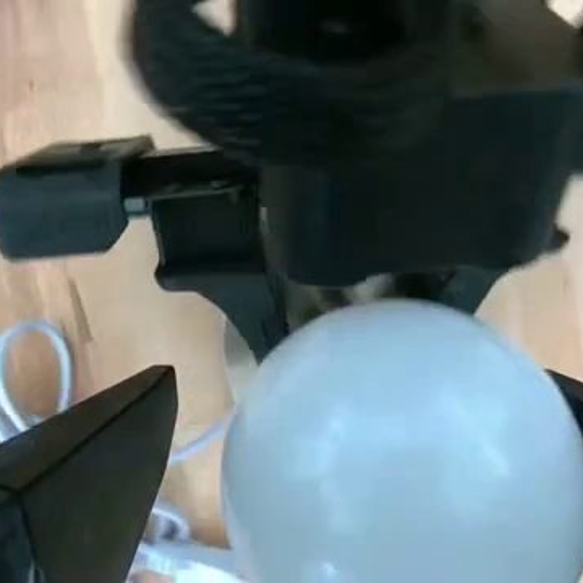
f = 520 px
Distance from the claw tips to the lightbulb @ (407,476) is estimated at 0.038 m.
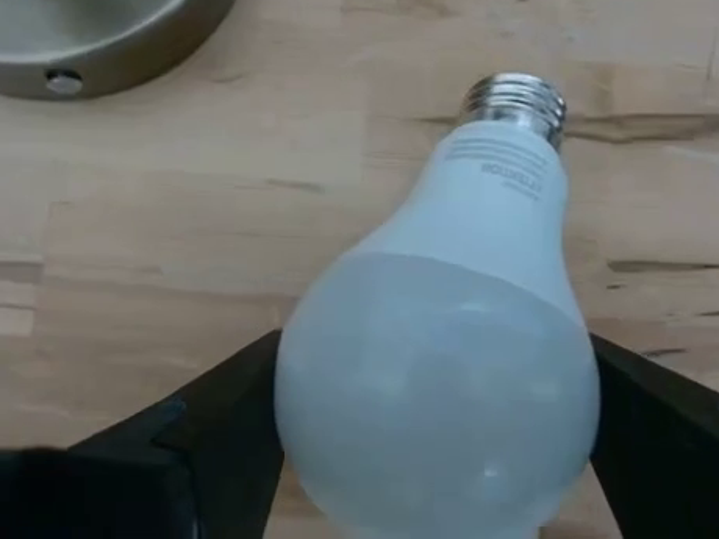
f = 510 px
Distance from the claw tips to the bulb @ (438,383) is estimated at 0.038 m.
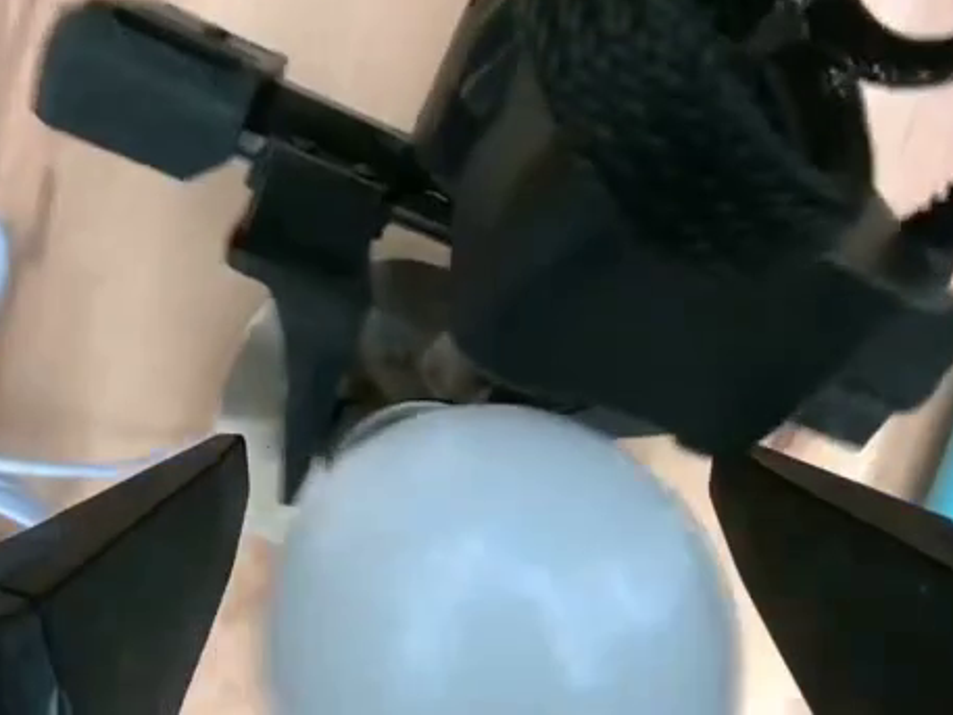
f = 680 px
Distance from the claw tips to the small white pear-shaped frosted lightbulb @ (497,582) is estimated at 0.032 m.
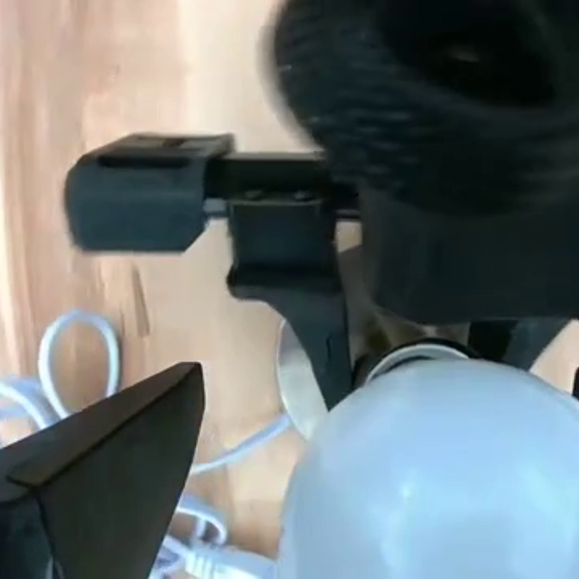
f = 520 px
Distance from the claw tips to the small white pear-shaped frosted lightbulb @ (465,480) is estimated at 0.043 m.
